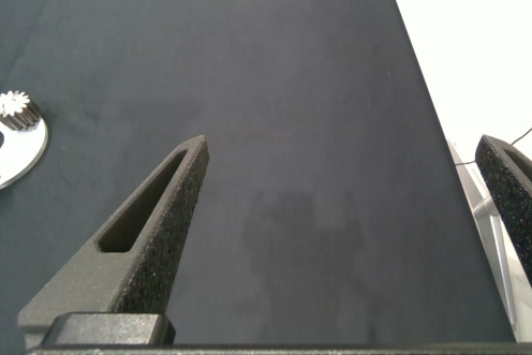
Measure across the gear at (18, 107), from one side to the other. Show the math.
Real size: about 4.1 cm
Edge pixels: (3, 123), (28, 98)
Size in the image = sqrt((28 - 3)^2 + (123 - 98)^2) = 35 px
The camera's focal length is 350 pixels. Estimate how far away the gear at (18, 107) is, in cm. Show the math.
Distance = focal length * real size / size in the image = 350 * 4.1 / 35 = 41.0 cm
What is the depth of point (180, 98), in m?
0.49
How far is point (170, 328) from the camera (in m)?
0.07
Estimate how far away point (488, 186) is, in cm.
11.7
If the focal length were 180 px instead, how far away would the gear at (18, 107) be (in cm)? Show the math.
Distance = focal length * real size / size in the image = 180 * 4.1 / 35 = 21.1 cm
